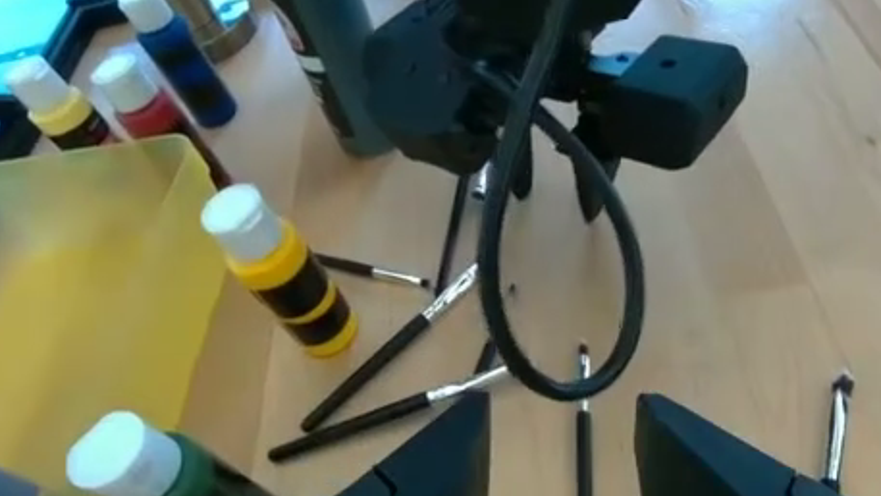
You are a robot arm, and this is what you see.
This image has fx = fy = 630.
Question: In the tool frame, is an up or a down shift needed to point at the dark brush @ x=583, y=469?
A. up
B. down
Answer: B.

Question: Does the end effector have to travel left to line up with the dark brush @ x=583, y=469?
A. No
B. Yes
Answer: A.

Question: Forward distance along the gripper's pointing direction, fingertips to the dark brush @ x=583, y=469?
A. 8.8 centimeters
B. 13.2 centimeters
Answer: B.

